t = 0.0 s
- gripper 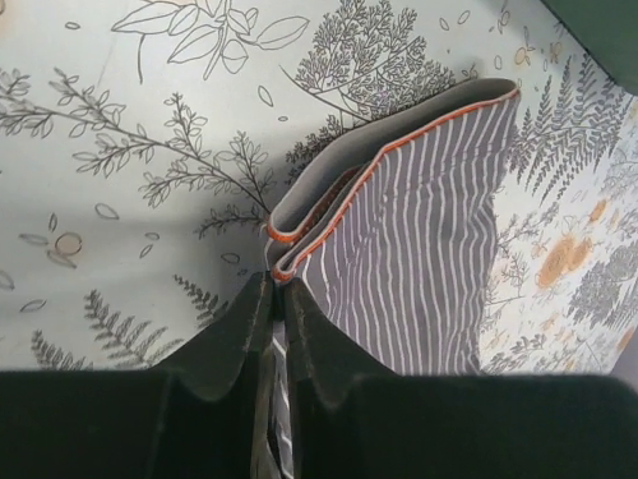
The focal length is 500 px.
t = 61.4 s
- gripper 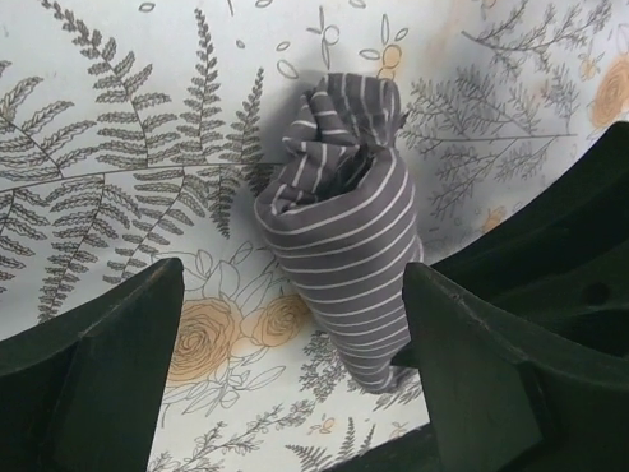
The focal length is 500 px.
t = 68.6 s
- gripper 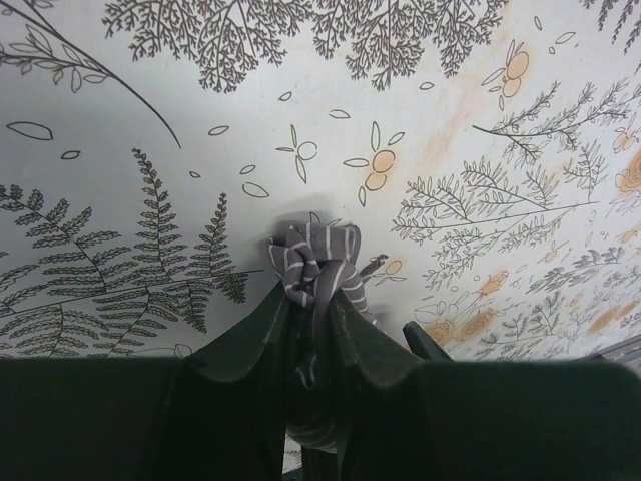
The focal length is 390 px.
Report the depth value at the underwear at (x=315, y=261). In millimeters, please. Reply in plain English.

Close to 140 mm.

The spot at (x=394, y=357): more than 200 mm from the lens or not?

No.

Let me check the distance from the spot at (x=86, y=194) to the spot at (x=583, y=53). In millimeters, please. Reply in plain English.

I'd say 185 mm.

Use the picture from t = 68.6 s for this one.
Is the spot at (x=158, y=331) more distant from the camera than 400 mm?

No.

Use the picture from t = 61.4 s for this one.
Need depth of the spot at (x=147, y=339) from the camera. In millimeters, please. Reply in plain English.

It's about 118 mm away.

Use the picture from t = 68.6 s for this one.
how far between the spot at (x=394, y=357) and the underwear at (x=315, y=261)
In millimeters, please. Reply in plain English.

Looks like 65 mm.

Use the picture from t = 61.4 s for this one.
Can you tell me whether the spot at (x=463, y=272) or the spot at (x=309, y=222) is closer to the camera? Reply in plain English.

The spot at (x=309, y=222).

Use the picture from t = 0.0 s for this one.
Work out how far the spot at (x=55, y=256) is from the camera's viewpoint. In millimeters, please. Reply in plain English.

About 140 mm.

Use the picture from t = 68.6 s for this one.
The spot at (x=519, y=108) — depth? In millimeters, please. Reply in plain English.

I'd estimate 156 mm.

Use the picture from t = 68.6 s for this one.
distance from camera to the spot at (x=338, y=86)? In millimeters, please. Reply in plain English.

I'd say 117 mm.

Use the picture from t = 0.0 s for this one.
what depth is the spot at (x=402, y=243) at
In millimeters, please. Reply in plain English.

Close to 217 mm.

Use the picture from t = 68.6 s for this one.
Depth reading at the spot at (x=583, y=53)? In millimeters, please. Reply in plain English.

The spot at (x=583, y=53) sits about 154 mm away.

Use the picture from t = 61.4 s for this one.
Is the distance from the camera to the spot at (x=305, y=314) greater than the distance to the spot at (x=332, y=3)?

Yes.

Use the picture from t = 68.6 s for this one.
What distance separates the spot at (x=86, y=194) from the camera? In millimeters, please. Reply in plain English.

Somewhere near 104 mm.

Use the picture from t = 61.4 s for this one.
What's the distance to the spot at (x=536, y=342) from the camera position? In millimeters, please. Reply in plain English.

Maybe 88 mm.

